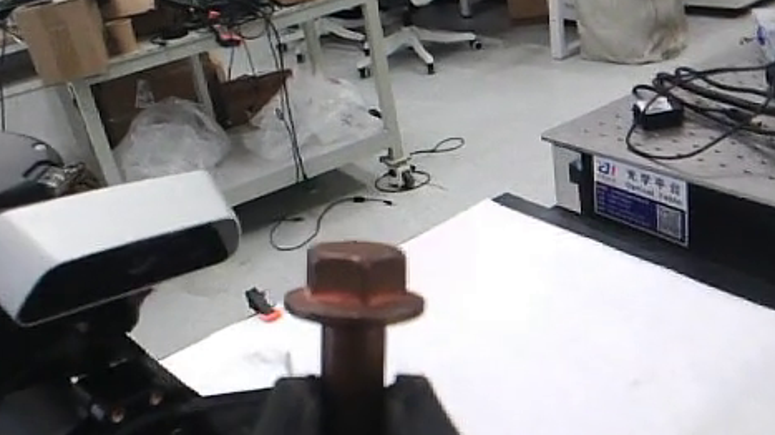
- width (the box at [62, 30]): 0.2 meters
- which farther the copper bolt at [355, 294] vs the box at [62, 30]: The box
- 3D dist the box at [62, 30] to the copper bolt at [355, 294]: 2.4 meters
